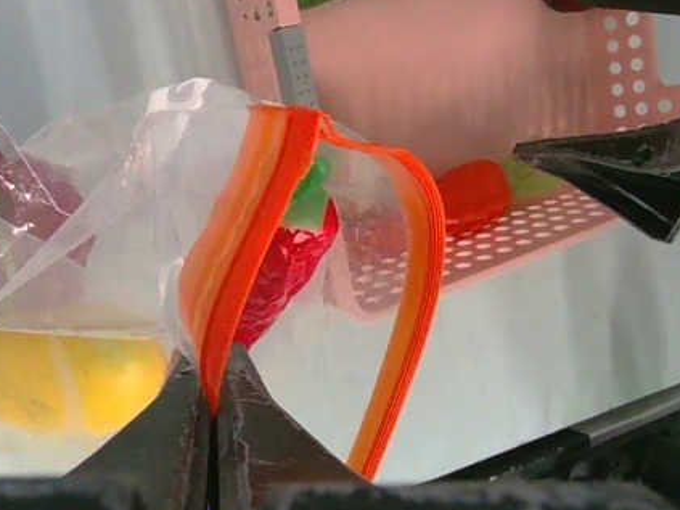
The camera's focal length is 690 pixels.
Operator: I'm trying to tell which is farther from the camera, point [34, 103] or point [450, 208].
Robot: Point [450, 208].
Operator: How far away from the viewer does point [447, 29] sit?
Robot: Approximately 0.456 m.
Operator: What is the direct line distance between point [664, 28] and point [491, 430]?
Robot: Approximately 0.290 m.
